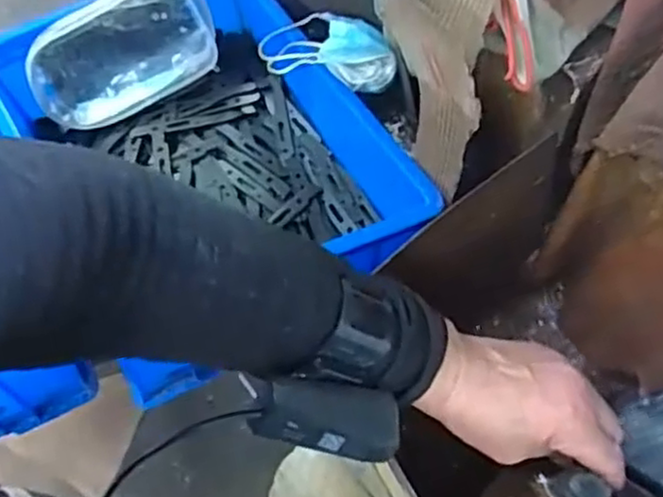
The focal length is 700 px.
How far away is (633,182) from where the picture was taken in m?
0.457

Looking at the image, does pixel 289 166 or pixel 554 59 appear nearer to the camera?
pixel 554 59

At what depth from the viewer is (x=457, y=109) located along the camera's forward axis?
1.731 feet

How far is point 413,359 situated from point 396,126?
15.54 inches

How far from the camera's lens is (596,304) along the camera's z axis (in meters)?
0.565

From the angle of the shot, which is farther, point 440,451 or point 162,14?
point 162,14

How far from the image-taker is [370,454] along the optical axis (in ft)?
1.129

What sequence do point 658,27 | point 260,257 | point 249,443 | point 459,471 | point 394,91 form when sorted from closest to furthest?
point 260,257, point 658,27, point 459,471, point 394,91, point 249,443

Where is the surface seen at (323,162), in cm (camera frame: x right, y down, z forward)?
(-0.8, -8.9, 72.4)

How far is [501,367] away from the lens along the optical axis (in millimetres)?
409

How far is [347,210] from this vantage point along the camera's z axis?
69.8cm

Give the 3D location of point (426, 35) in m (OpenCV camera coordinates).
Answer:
(0.066, -0.147, 0.483)

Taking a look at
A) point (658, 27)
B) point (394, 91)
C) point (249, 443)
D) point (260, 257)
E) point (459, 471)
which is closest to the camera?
point (260, 257)

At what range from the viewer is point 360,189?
2.298ft

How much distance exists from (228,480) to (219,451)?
0.172ft

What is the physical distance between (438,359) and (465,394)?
0.029 metres

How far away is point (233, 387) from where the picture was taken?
1316 mm

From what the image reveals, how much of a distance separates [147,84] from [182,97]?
0.041m

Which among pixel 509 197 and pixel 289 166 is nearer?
pixel 509 197

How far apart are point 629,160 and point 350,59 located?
30.1cm

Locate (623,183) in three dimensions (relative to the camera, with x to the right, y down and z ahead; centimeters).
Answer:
(19.4, -4.3, 46.4)

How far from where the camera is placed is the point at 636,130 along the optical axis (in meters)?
0.418

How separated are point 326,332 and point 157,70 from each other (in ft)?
1.701
